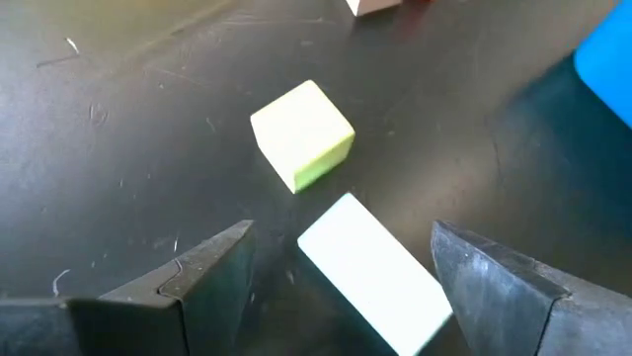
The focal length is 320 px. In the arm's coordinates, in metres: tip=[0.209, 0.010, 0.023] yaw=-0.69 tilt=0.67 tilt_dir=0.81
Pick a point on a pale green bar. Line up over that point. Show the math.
Pale green bar: pixel (373, 272)
Spot straight below the gripper: (341, 243)
Error right in the image ≈ 0.012 m
Error up in the image ≈ -0.010 m
Image right, in the arm's axes = (cos(yaw), sin(yaw)) = (cos(-0.69), sin(-0.69)) = (0.771, -0.637)
Image up, in the arm's axes = (-sin(yaw), cos(yaw)) = (0.637, 0.771)
Move = error right · image right + error up · image up = 0.012 · (0.771, -0.637) + (-0.010) · (0.637, 0.771) = (0.003, -0.015) m
New position = tip + move = (0.209, 0.010) + (0.003, -0.015) = (0.212, -0.005) m
Distance to move = √(0.003² + (-0.015)²) = 0.015 m
Lined up to begin with (within 0.02 m)? 0.015 < 0.02, so yes
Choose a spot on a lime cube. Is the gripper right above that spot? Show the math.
Lime cube: pixel (302, 133)
Spot straight below the gripper: (341, 243)
Error right in the image ≈ -0.016 m
Error up in the image ≈ 0.038 m
Image right, in the arm's axes = (cos(yaw), sin(yaw)) = (cos(-0.69), sin(-0.69)) = (0.771, -0.637)
Image up, in the arm's axes = (-sin(yaw), cos(yaw)) = (0.637, 0.771)
Move = error right · image right + error up · image up = -0.016 · (0.771, -0.637) + 0.038 · (0.637, 0.771) = (0.012, 0.039) m
New position = tip + move = (0.209, 0.010) + (0.012, 0.039) = (0.221, 0.049) m
Distance to move = √(0.012² + 0.039²) = 0.041 m
Lined up (within 0.02 m)? 0.041 ≥ 0.02, so no
